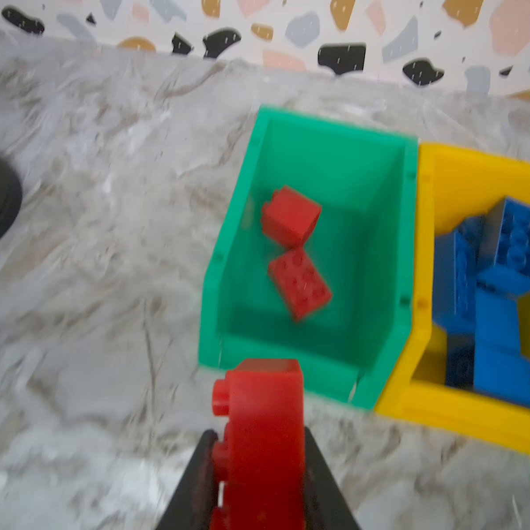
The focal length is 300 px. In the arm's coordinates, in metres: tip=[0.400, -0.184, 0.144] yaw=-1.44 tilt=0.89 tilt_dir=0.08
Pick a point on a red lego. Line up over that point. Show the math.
Red lego: pixel (263, 427)
Going straight down, the gripper lands at: (255, 443)
Error right in the image ≈ 0.000 m
Error up in the image ≈ 0.005 m
Image right, in the arm's axes = (cos(yaw), sin(yaw)) = (cos(-1.44), sin(-1.44)) = (0.130, -0.991)
Image up, in the arm's axes = (-sin(yaw), cos(yaw)) = (0.991, 0.130)
Move = error right · image right + error up · image up = 0.000 · (0.130, -0.991) + 0.005 · (0.991, 0.130) = (0.005, 0.001) m
New position = tip + move = (0.400, -0.184) + (0.005, 0.001) = (0.405, -0.183) m
Distance to move = √(0.005² + 0.001²) = 0.005 m
Lined up before the move (within 0.02 m)? 0.005 < 0.02, so yes
